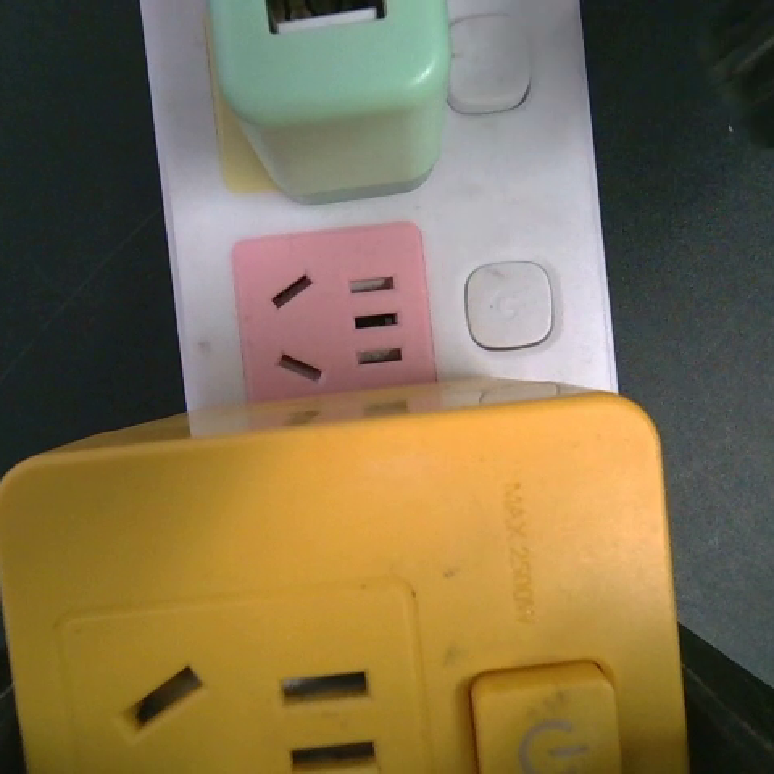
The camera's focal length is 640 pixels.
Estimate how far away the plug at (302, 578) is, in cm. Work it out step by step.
Real size: about 5.9 cm
Opposite edges: (1, 581), (671, 575)
Size in pixels = sqrt((671 - 1)^2 + (581 - 575)^2) = 670 px
Depth = focal length * real size / size in pixels = 640 * 5.9 / 670 = 5.6 cm
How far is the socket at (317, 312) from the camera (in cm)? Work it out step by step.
Real size: about 3.3 cm
Opposite edges: (240, 321), (427, 300)
Size in pixels = sqrt((427 - 240)^2 + (321 - 300)^2) = 188 px
Depth = focal length * real size / size in pixels = 640 * 3.3 / 188 = 11.2 cm
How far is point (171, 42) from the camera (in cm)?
11.2
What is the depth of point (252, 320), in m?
0.112
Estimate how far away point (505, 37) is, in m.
0.110
